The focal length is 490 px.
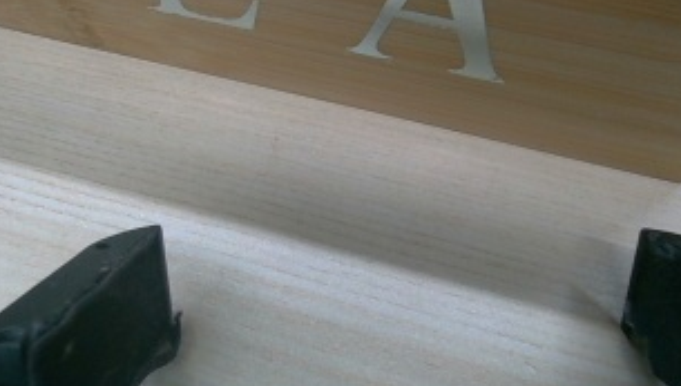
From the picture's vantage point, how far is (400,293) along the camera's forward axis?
10.2 cm

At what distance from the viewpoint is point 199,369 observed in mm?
96

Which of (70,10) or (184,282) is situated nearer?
(184,282)

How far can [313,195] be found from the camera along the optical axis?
114mm

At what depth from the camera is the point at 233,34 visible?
0.117m

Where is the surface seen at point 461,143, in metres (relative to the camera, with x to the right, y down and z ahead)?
(0.030, -0.012, 0.120)

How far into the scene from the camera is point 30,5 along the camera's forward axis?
131 mm

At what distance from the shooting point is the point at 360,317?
0.327 feet

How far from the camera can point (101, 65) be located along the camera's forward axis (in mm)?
135

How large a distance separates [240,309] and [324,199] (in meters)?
0.031

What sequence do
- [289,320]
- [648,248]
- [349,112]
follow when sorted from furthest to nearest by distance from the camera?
1. [349,112]
2. [289,320]
3. [648,248]

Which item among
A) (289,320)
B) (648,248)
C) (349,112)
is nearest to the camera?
(648,248)

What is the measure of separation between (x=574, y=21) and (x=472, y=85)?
26 millimetres

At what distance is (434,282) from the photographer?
103 millimetres

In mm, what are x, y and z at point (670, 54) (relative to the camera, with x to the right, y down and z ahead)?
(60, -25, 88)

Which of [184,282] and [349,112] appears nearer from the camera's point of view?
[184,282]

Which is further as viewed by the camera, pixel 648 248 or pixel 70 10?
pixel 70 10

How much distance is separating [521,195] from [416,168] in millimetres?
25

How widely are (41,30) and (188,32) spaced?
5.0cm

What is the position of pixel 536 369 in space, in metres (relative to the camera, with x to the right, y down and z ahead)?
(0.039, 0.035, 0.094)

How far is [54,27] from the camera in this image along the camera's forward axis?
0.136m

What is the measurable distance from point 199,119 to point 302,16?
0.039 m

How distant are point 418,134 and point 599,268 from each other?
0.169ft
